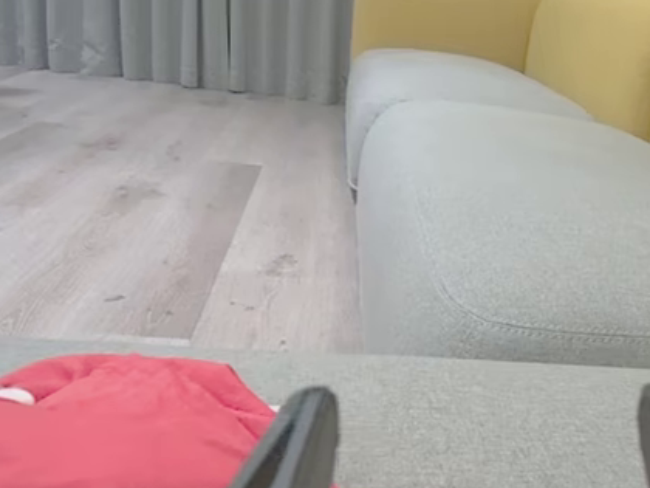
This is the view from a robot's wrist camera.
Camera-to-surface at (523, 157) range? 1.035m
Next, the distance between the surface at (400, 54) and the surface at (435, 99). 1.034m
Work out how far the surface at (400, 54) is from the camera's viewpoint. 2.525m
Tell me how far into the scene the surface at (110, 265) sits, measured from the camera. 1.546m
